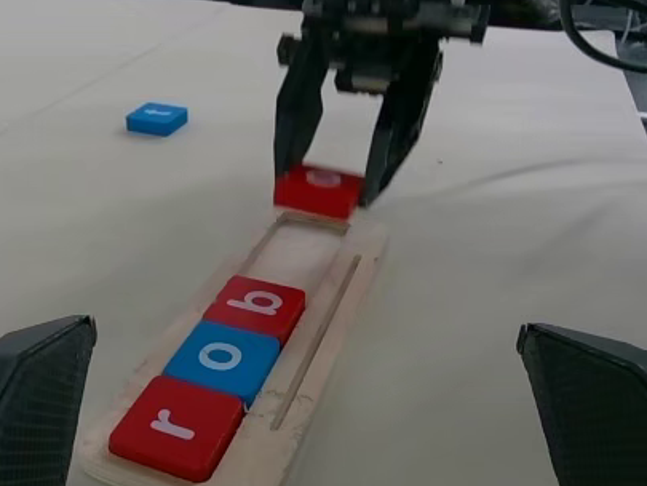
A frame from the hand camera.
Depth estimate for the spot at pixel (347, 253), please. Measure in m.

0.266 m

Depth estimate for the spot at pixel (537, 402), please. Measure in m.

0.101 m

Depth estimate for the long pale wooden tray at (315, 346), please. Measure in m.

0.213 m

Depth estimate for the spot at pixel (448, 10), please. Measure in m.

0.263 m

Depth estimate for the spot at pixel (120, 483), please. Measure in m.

0.160 m

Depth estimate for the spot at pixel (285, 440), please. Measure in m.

0.173 m

